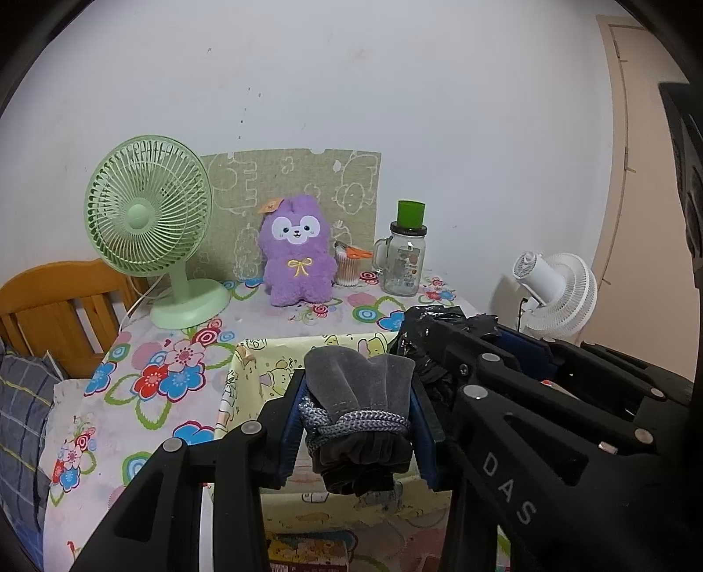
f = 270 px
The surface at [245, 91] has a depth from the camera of 378 mm.
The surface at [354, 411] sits 88 mm from the camera.
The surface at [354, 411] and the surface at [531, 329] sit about 788 mm from each other.
